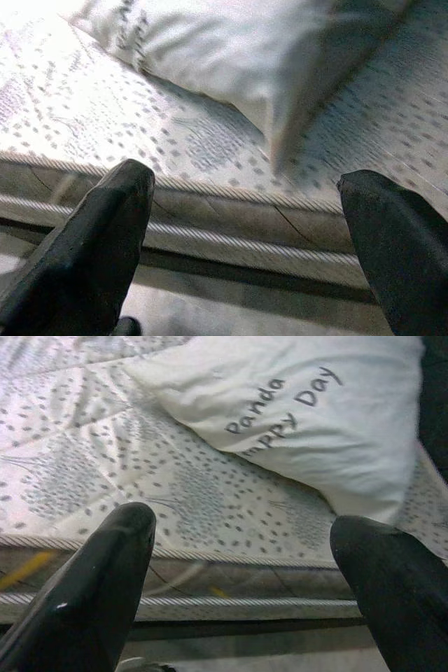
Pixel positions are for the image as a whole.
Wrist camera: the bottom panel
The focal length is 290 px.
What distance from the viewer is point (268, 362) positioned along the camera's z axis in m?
0.344

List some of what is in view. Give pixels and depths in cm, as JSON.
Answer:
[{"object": "pillow", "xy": [308, 414], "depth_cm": 33.0}]

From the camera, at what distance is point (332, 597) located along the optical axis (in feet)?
1.351

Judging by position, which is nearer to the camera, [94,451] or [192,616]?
[94,451]

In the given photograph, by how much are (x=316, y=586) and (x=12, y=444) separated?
409 millimetres

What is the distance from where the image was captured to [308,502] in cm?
42.9

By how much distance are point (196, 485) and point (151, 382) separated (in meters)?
0.142

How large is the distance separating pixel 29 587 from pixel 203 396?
0.286m

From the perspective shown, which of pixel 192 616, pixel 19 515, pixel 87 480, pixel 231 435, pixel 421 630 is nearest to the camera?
pixel 421 630

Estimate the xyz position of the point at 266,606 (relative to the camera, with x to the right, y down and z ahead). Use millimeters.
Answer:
(53, 141, 398)

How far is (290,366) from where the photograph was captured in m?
0.342

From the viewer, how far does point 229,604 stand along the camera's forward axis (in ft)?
1.235

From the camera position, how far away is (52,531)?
28.1cm

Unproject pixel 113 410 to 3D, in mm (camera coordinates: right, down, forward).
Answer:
(-160, -132, 391)

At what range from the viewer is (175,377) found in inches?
13.88

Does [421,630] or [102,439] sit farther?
[102,439]

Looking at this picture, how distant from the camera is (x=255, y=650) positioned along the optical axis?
0.699m

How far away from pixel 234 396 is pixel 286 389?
61 millimetres
